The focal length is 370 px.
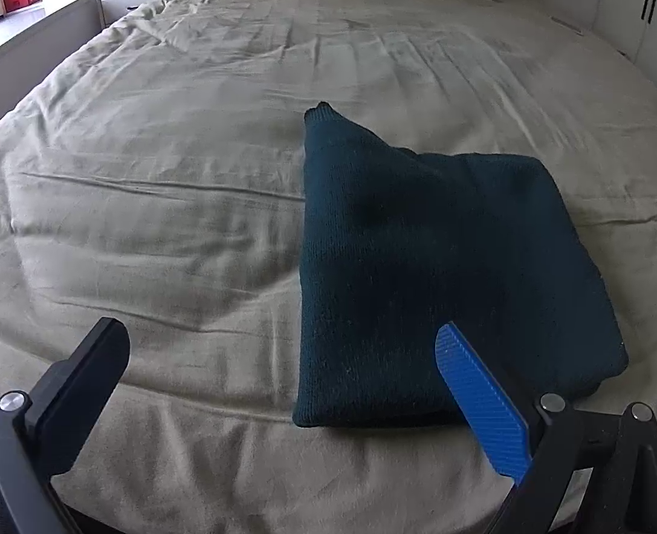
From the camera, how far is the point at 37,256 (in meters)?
0.244

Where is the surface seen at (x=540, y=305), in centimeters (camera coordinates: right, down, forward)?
(16.3, 3.4, 25.3)

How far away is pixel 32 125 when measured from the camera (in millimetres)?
362

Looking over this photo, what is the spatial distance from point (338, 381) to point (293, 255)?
11.4 cm

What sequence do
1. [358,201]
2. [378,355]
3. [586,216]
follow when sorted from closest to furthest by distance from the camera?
1. [378,355]
2. [358,201]
3. [586,216]

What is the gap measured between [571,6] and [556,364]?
2.592m

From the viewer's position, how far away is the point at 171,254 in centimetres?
26.4

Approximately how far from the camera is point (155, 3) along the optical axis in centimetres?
76.6

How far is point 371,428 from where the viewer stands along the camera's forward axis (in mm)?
207

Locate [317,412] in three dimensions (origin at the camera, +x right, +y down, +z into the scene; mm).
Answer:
(-4, 79, 193)

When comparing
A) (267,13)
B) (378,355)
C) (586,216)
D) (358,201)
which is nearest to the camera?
(378,355)

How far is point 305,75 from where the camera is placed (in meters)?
0.481

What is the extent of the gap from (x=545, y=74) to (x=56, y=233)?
86.7cm

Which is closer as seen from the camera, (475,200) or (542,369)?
(542,369)

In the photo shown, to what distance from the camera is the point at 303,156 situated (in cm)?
35.5

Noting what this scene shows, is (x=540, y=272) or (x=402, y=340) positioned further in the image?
(x=540, y=272)

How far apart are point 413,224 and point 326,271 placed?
0.076 metres

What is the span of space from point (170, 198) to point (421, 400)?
25.4 centimetres

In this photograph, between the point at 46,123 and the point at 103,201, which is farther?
the point at 46,123

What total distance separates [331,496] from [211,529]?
0.067 metres

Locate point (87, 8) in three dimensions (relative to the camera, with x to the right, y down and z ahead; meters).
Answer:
(-1.191, -1.274, 1.239)

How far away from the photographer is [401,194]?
272 millimetres

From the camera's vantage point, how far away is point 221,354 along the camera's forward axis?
0.225m
